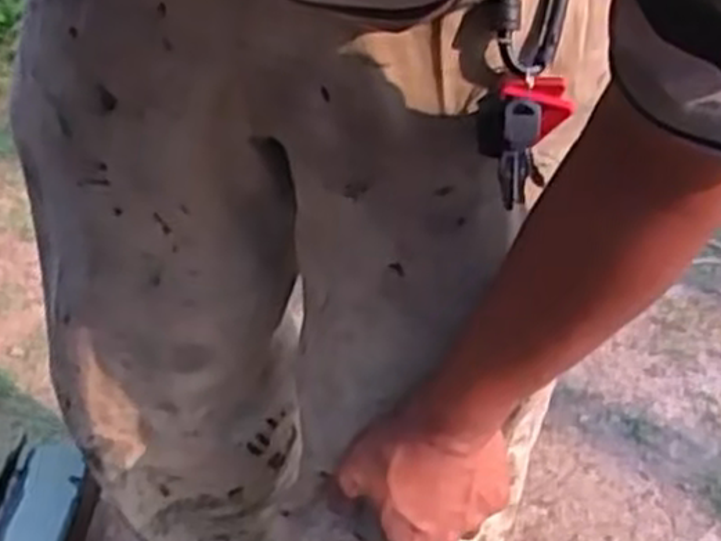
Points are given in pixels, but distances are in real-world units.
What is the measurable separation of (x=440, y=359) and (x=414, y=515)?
0.106 m

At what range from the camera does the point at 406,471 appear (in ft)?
1.984

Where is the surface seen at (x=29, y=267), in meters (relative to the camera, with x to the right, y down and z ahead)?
(-0.537, -0.004, 1.699)

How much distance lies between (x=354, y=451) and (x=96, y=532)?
2.131ft

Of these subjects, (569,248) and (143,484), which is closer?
(569,248)

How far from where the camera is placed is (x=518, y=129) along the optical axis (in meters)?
0.506

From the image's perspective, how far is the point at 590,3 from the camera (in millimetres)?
516

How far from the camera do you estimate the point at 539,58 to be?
512 millimetres

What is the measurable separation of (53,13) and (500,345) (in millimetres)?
338

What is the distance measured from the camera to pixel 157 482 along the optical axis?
84.0 centimetres

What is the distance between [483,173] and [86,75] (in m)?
0.250

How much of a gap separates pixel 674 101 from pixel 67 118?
42.7 cm

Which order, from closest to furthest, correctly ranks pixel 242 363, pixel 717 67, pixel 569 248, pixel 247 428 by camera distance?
pixel 717 67 < pixel 569 248 < pixel 242 363 < pixel 247 428

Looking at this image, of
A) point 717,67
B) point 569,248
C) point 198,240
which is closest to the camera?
point 717,67

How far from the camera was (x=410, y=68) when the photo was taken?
52.5 cm

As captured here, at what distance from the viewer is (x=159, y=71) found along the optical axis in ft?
1.938

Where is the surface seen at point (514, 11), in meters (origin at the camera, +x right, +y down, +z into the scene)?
(0.076, -0.127, 0.494)

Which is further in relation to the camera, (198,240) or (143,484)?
(143,484)

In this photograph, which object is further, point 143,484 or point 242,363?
point 143,484

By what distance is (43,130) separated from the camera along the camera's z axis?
675 millimetres

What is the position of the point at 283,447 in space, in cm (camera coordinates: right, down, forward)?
(-6.6, 15.4, 88.2)

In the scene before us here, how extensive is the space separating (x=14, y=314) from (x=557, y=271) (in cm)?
125.8

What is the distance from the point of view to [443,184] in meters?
0.549
